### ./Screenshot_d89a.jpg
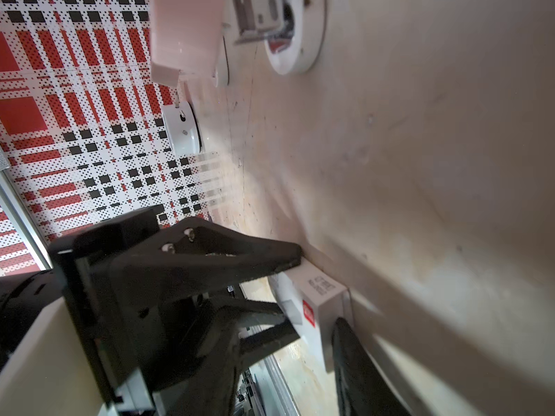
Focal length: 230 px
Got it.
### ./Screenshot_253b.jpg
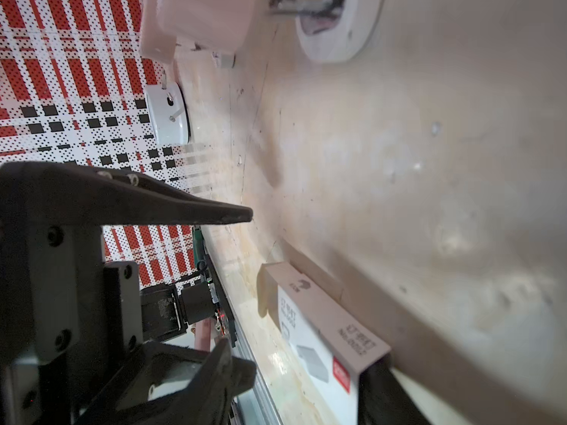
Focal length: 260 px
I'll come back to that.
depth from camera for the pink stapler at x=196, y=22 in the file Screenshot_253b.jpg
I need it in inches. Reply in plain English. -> Its depth is about 1.9 inches.
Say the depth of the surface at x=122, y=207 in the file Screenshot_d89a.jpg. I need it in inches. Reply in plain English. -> Roughly 26.4 inches.
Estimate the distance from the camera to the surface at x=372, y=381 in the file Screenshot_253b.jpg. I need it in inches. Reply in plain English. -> Looks like 2.8 inches.
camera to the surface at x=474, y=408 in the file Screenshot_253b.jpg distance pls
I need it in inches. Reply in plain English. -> I'd estimate 2.3 inches.
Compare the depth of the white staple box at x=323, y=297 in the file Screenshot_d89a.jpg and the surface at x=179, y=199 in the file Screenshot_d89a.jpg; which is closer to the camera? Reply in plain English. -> Going with the white staple box at x=323, y=297 in the file Screenshot_d89a.jpg.
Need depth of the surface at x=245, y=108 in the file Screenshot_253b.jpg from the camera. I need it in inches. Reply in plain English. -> That's 6.0 inches.
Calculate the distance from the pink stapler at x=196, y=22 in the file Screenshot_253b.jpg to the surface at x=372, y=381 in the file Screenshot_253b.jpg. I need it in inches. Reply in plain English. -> Roughly 3.6 inches.
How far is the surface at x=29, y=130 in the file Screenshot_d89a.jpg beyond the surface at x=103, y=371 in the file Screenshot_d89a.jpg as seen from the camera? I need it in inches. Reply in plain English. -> The surface at x=29, y=130 in the file Screenshot_d89a.jpg sits 17.2 inches further back.
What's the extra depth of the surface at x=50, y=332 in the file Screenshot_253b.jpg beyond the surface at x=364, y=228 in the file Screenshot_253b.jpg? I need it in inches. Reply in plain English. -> It's 0.8 inches farther away.
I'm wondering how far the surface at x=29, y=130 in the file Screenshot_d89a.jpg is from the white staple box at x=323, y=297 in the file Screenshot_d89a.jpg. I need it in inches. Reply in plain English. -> Looks like 30.2 inches.
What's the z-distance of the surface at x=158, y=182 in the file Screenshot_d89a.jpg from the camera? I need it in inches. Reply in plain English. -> About 27.2 inches.
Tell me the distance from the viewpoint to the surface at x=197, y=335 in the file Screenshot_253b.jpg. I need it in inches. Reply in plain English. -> The camera is 19.9 inches from the surface at x=197, y=335 in the file Screenshot_253b.jpg.
